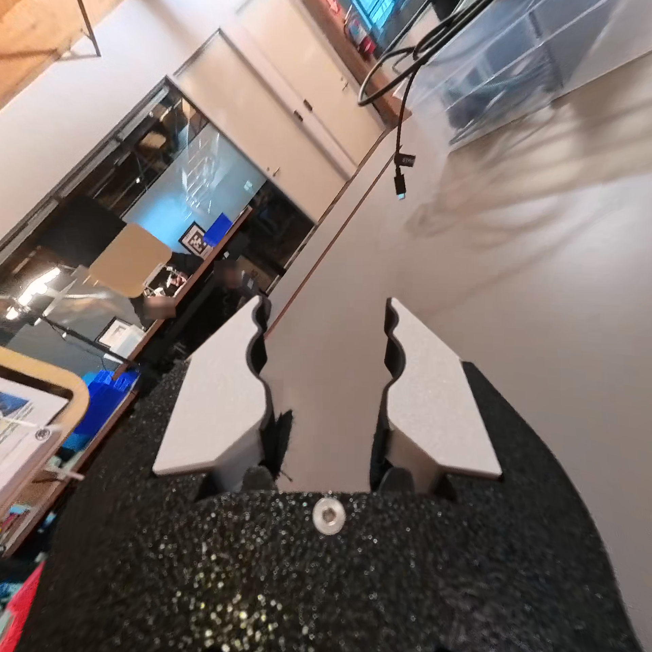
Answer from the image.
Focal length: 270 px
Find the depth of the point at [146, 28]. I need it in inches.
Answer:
120.1 in
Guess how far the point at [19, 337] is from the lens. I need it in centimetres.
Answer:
288.8 cm
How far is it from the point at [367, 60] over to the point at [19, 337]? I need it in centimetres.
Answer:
468.2 cm
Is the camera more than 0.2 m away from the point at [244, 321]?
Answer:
Nope
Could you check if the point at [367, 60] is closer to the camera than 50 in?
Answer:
Nope
